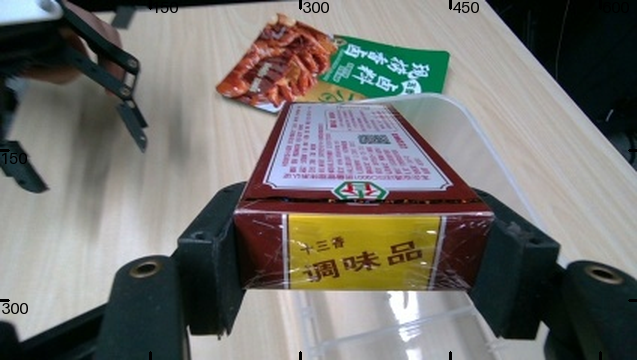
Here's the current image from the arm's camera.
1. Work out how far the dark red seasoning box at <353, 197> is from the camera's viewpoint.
Close to 7.8 cm.
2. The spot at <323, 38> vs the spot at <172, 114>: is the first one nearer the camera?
nope
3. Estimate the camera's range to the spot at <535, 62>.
Approximately 42.5 cm.
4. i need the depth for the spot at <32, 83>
About 34.4 cm from the camera.
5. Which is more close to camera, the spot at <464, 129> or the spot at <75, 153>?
the spot at <464, 129>
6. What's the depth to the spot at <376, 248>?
That's 7.5 cm.
